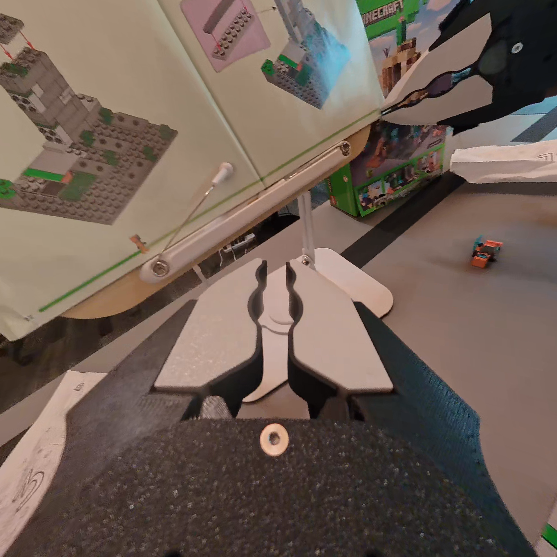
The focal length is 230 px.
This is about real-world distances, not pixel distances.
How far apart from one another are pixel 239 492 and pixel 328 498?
16 mm

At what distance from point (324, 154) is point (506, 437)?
0.268m

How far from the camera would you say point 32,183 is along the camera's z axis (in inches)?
5.40

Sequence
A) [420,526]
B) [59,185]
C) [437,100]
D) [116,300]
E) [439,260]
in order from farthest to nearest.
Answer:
1. [439,260]
2. [437,100]
3. [116,300]
4. [59,185]
5. [420,526]

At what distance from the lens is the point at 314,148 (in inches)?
8.03

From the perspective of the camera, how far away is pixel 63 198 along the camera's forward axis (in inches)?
5.65

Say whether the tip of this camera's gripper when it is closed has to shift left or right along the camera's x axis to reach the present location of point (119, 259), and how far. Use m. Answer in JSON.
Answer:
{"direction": "left", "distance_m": 0.106}

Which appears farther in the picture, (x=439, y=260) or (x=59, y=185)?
(x=439, y=260)

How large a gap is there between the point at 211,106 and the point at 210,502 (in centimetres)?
21.6

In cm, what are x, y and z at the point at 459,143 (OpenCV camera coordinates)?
(44.7, -33.4, 57.7)

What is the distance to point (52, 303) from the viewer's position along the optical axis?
0.144 m

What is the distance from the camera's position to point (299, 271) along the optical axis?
11.4cm

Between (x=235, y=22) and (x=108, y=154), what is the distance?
0.133 meters

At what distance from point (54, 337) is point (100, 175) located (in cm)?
219.9

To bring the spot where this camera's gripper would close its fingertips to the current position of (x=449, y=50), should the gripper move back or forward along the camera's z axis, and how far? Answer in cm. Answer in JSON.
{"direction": "forward", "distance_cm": 5.8}

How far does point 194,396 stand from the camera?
61mm

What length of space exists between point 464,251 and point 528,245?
0.212 feet

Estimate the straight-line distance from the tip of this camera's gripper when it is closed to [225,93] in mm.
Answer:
138

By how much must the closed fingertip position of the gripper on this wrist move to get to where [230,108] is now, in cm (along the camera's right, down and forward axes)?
(-3.5, -12.0, 3.4)

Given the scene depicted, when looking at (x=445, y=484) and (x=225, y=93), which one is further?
(x=225, y=93)

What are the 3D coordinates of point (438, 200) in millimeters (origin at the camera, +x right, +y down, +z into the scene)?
(272, -132, 397)

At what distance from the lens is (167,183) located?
16.7 cm

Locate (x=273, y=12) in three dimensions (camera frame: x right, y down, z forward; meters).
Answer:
(-0.004, -0.206, 0.180)

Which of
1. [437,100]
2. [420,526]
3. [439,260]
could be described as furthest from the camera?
[439,260]

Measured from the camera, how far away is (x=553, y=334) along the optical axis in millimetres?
213

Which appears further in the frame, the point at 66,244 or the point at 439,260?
the point at 439,260

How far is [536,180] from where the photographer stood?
1.108 ft
